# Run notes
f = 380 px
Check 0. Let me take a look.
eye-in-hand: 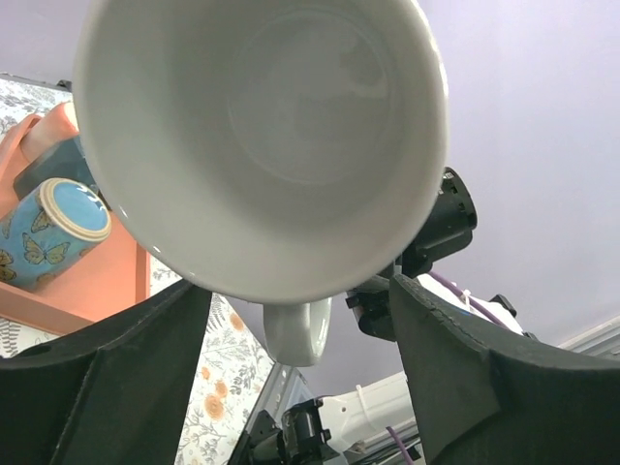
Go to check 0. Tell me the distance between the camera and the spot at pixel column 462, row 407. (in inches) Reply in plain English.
From where the picture was taken, the spot at pixel column 462, row 407 is about 3.3 inches away.
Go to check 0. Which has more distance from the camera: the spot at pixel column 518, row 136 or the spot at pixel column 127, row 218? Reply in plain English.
Given the spot at pixel column 127, row 218 and the spot at pixel column 518, row 136, the farther one from the lens is the spot at pixel column 518, row 136.
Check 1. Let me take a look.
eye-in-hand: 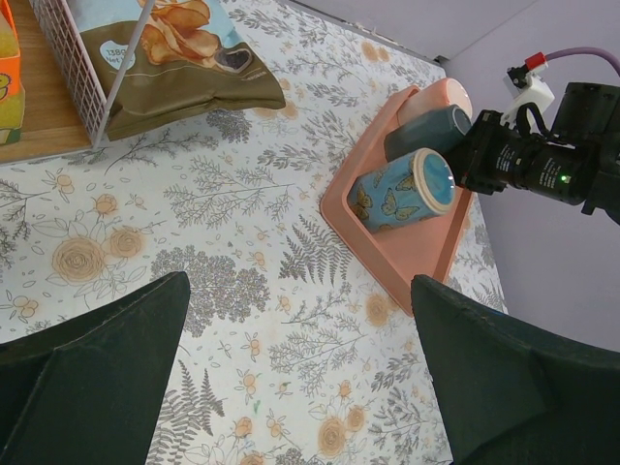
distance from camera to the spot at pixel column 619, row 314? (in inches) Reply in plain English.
The picture puts the spot at pixel column 619, row 314 at a depth of 25.4 inches.
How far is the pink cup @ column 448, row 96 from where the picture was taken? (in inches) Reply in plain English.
Measured from the camera, the pink cup @ column 448, row 96 is 22.5 inches away.
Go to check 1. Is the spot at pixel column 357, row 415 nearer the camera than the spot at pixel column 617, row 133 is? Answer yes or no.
no
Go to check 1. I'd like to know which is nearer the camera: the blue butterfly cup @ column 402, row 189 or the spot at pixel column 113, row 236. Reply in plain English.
Looking at the blue butterfly cup @ column 402, row 189 and the spot at pixel column 113, row 236, the camera sits closer to the spot at pixel column 113, row 236.
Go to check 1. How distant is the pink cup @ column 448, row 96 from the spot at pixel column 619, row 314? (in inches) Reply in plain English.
The 3D distance between the spot at pixel column 619, row 314 and the pink cup @ column 448, row 96 comes to 18.9 inches.
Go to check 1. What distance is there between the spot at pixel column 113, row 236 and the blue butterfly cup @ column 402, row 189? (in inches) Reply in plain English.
The segment joining the spot at pixel column 113, row 236 and the blue butterfly cup @ column 402, row 189 has a length of 12.2 inches.
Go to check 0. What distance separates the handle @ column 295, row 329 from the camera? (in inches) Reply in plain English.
From the lens, the handle @ column 295, row 329 is about 4.7 inches away.
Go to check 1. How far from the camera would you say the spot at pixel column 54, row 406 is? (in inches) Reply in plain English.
The distance from the camera to the spot at pixel column 54, row 406 comes out to 2.8 inches.
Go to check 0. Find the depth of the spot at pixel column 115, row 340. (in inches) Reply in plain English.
Measured from the camera, the spot at pixel column 115, row 340 is 3.2 inches away.
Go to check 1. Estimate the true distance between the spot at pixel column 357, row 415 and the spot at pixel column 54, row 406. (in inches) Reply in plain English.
The estimated distance from the spot at pixel column 54, row 406 to the spot at pixel column 357, row 415 is 17.7 inches.
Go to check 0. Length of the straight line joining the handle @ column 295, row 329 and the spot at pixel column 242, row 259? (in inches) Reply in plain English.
The 3D distance between the handle @ column 295, row 329 and the spot at pixel column 242, row 259 comes to 1.1 inches.
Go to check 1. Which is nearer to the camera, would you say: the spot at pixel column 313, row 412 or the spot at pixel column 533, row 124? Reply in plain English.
Of the spot at pixel column 313, row 412 and the spot at pixel column 533, row 124, the camera is closer to the spot at pixel column 313, row 412.
